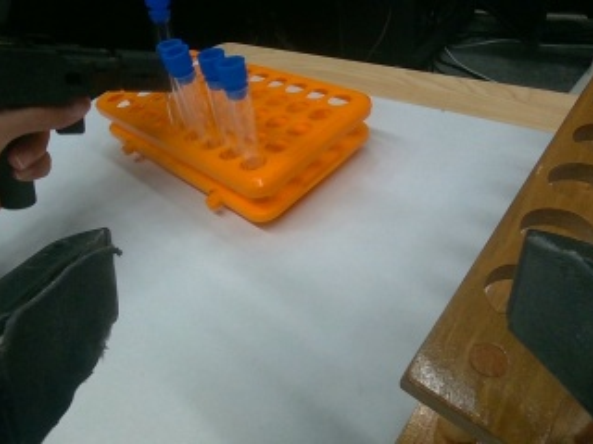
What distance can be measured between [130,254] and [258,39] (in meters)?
1.429

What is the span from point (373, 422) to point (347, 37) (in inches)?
59.97

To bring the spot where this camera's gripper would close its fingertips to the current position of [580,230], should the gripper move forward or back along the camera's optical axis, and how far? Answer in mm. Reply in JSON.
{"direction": "forward", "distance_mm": 32}

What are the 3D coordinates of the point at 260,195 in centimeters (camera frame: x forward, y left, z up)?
(25.4, 2.3, 1.7)

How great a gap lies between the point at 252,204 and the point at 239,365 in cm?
10.5

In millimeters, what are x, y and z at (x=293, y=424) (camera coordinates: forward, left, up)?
(189, 2, -96)

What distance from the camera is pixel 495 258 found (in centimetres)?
13.7

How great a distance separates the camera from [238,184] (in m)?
0.258

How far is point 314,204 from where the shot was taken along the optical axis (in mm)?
296

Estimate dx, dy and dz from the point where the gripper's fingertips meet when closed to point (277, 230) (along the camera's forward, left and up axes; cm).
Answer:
(17.0, 1.5, 0.1)

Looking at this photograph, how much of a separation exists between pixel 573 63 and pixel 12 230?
6.065 ft

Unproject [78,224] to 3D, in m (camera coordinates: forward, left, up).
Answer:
(0.322, 0.181, -0.002)

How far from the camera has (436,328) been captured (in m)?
0.122

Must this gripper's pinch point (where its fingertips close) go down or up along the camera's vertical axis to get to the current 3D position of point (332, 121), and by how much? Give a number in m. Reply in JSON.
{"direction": "up", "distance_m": 0.077}

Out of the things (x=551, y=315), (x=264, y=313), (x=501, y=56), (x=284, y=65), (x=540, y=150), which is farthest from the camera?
(x=501, y=56)

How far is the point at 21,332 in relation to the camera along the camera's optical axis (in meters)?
0.055

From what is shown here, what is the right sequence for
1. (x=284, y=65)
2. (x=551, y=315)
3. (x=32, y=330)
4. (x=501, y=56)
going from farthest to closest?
(x=501, y=56), (x=284, y=65), (x=551, y=315), (x=32, y=330)

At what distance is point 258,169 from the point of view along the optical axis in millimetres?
255

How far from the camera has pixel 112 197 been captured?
0.343 m

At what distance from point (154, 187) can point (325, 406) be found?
0.234m

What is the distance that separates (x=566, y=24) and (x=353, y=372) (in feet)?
6.908

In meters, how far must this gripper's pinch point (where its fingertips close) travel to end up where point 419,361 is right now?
0.047

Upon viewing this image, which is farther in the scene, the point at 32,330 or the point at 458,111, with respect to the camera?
the point at 458,111

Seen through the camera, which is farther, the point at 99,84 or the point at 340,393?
the point at 99,84

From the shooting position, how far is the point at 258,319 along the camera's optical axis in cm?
23.4

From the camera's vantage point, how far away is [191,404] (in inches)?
8.00

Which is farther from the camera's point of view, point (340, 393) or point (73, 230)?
point (73, 230)
